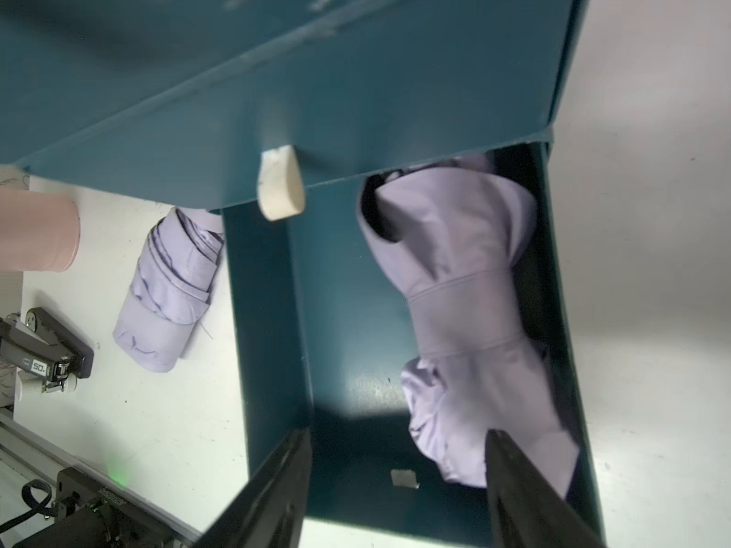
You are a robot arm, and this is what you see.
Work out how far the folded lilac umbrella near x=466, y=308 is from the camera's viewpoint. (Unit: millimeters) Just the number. 130
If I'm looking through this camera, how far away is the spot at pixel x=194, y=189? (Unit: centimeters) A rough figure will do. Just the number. 14
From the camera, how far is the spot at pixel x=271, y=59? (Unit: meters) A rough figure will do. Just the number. 0.06
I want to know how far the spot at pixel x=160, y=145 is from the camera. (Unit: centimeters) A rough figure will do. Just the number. 10
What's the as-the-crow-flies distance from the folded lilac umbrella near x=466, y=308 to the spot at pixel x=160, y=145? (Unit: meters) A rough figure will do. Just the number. 0.12
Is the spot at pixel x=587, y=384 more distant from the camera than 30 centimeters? no
